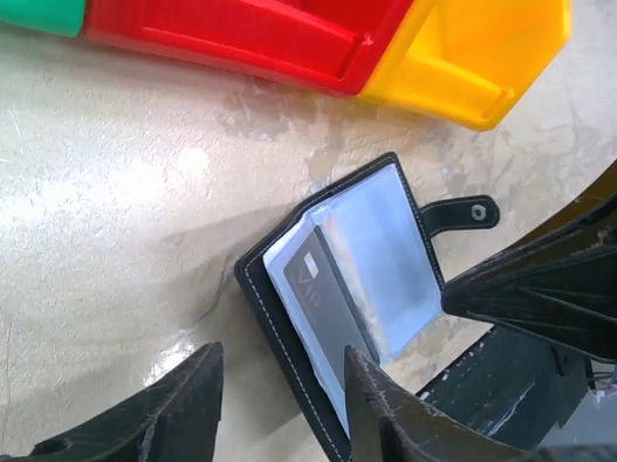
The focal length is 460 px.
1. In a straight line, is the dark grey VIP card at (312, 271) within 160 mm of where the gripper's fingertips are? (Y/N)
Y
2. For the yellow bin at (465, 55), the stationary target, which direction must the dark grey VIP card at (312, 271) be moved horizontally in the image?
right
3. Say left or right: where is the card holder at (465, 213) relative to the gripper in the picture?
right
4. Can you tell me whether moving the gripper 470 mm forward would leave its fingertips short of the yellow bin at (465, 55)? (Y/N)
N
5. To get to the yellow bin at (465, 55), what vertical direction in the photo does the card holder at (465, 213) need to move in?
up
